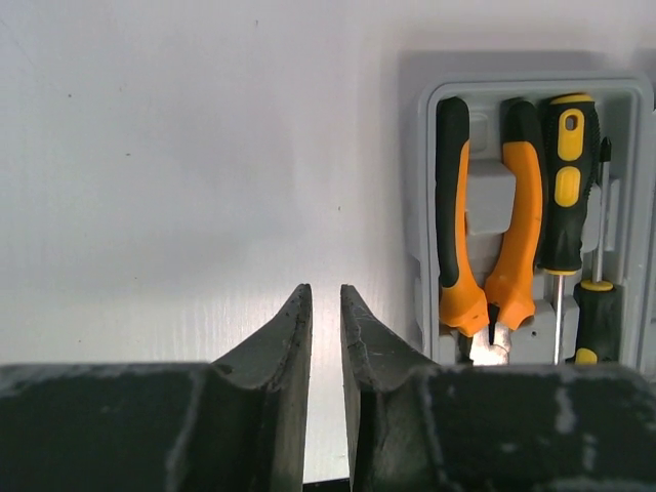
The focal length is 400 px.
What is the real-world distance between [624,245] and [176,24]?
9.17 inches

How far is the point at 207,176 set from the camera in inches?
6.73

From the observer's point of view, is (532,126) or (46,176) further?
(532,126)

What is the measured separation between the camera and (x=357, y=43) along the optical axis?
174mm

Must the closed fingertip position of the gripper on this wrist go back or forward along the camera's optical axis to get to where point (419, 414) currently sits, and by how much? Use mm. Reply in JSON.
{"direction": "back", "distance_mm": 113}

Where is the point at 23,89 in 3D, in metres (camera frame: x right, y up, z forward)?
(-0.117, 0.060, 0.151)

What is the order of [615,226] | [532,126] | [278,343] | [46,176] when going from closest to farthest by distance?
[278,343] < [46,176] < [532,126] < [615,226]

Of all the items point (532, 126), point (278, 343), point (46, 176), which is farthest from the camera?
point (532, 126)

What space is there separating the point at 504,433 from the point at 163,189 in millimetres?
166

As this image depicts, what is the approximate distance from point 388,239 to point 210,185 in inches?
3.40

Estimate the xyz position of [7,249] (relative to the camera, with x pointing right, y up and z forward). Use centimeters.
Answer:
(-13.1, -0.1, 15.9)

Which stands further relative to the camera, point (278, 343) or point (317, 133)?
point (317, 133)

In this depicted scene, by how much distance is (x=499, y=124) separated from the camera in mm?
189

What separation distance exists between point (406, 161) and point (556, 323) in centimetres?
11.5

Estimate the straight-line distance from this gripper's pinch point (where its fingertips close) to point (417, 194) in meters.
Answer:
0.06

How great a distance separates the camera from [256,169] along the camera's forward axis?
175 millimetres

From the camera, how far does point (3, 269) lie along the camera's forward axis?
0.16 meters

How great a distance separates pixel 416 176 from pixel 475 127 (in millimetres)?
42

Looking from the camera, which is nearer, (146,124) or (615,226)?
(146,124)

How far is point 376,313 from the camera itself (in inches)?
7.90

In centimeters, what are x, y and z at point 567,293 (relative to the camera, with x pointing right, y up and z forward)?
(12.4, -2.5, 20.8)

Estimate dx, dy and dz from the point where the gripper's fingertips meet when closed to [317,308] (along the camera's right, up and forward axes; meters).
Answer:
(-0.004, -0.011, 0.044)

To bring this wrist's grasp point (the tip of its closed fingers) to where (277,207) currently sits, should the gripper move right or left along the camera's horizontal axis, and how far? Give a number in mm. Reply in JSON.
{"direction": "left", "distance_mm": 22}

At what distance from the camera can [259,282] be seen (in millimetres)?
185

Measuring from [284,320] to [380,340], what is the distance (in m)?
0.03

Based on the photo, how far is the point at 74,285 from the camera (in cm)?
16.7

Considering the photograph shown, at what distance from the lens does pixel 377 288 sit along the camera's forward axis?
0.650ft
